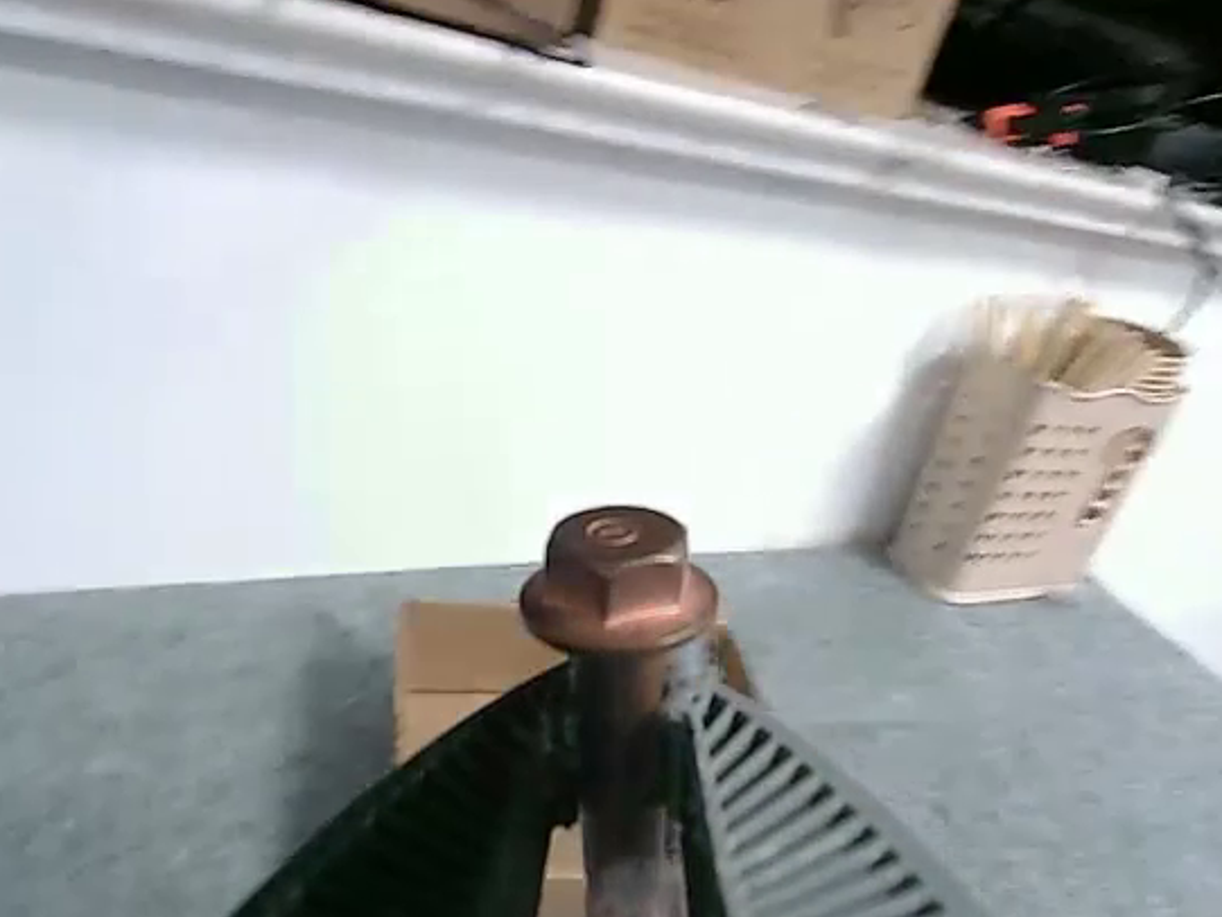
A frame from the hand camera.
measured distance the beige basket-like holder at (1033, 457) to the bolt at (620, 782): 57.0 cm.
the beige basket-like holder end-to-end length: 21.0 cm.
distance from camera to the bolt: 11.4 cm.
